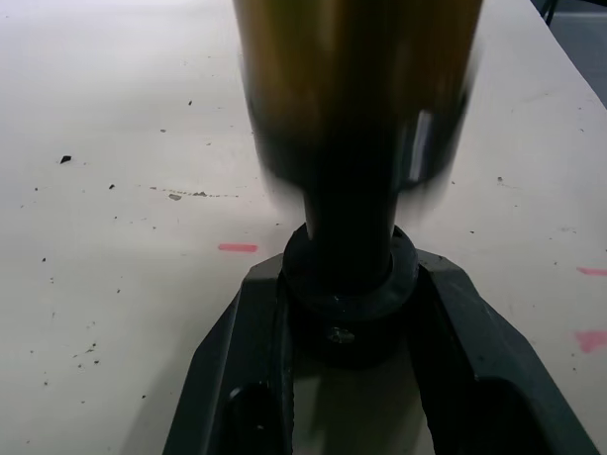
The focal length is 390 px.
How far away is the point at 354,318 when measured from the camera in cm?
7.1

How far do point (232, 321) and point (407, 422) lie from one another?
1.70 inches

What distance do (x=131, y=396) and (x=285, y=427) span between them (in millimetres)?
43

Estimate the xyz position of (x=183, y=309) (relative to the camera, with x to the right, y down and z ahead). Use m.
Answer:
(-0.031, 0.021, 0.100)

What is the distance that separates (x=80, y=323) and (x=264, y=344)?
0.063m

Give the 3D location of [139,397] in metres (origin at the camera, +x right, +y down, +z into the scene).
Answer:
(-0.037, 0.038, 0.087)

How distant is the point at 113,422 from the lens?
8.3 cm

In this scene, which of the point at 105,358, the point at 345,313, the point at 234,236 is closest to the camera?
the point at 345,313

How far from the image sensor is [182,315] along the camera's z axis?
0.326ft

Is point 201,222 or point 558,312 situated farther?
point 201,222

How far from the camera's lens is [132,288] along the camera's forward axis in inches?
4.16

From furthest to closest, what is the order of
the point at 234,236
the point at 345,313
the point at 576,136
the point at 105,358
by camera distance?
the point at 576,136, the point at 234,236, the point at 105,358, the point at 345,313

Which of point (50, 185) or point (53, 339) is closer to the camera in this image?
point (53, 339)

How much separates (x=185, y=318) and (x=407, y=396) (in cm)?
5.6

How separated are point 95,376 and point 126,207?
5.5 cm

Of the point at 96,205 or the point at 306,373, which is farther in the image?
the point at 96,205

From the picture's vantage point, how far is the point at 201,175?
135 millimetres

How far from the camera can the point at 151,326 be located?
0.098m

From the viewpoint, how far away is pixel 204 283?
0.344ft

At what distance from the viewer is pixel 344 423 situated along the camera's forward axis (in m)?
0.081

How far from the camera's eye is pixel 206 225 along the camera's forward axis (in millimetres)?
119

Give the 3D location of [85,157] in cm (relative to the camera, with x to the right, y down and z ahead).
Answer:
(-8.1, -2.6, 14.4)
